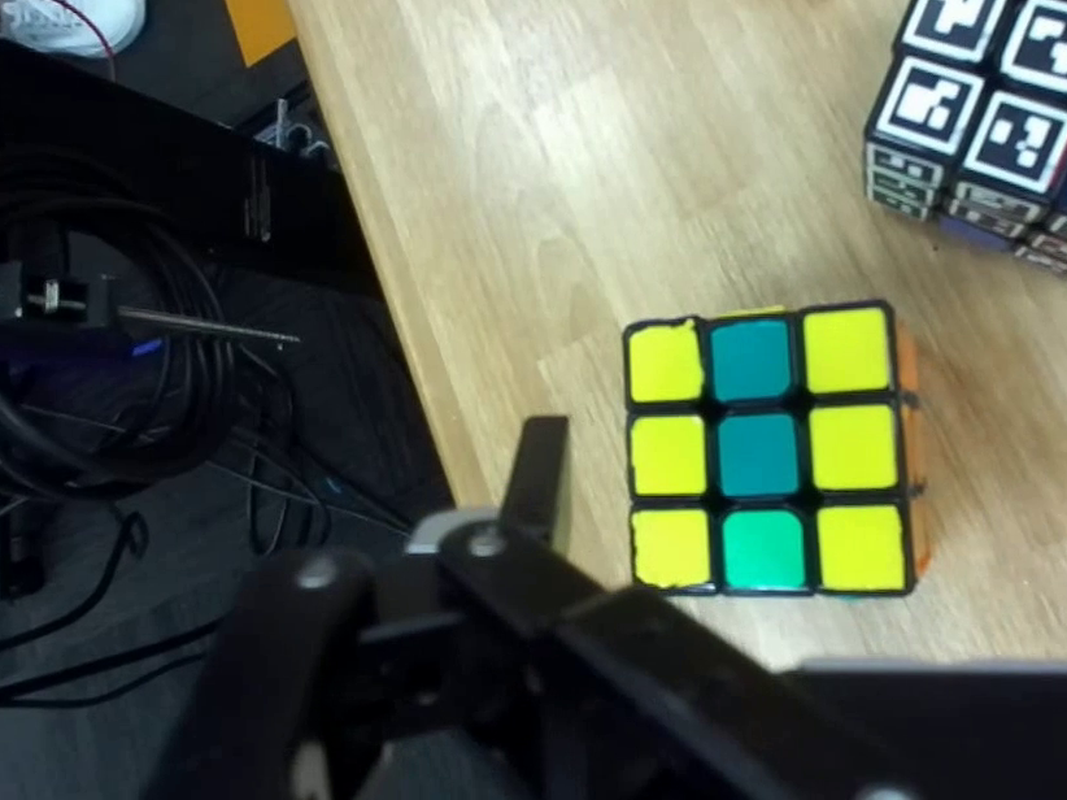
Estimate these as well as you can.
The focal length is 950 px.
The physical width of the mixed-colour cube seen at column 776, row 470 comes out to 2 inches.
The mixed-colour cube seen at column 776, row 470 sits 7 inches from the camera.
